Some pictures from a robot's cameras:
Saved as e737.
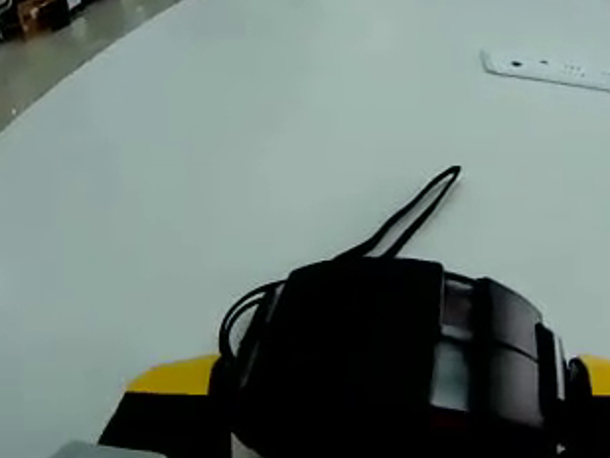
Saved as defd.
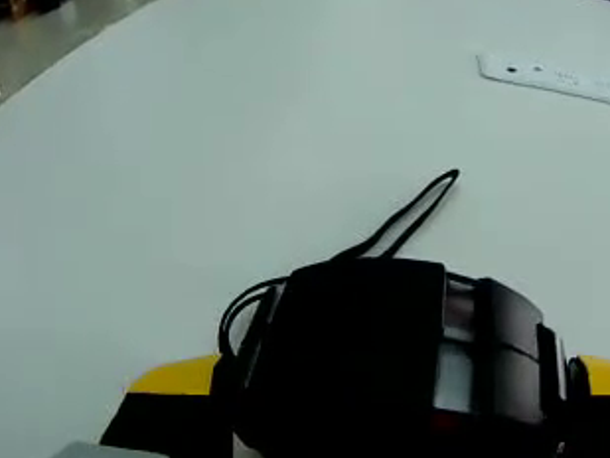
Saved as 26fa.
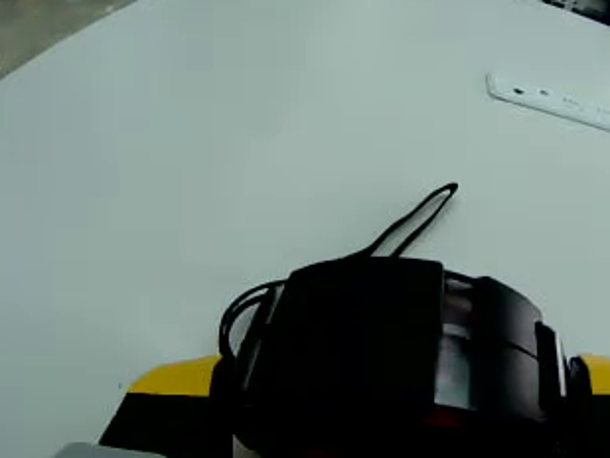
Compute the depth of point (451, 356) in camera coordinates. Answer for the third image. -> 0.08 meters
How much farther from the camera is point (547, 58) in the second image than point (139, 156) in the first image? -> 0.10 meters
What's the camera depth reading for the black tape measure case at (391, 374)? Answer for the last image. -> 0.08 meters
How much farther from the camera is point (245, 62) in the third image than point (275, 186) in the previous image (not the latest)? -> 0.11 meters
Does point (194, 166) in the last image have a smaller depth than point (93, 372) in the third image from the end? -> no
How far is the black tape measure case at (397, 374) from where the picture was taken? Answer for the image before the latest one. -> 0.07 meters
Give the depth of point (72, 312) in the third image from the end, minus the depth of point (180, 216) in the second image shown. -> -0.03 meters
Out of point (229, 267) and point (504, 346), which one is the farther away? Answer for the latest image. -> point (229, 267)
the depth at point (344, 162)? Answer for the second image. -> 0.25 meters
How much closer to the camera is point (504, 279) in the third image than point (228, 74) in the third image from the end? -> 0.16 meters
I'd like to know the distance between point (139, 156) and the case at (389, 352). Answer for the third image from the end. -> 0.25 meters
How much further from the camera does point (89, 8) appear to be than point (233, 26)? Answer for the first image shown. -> 3.18 meters
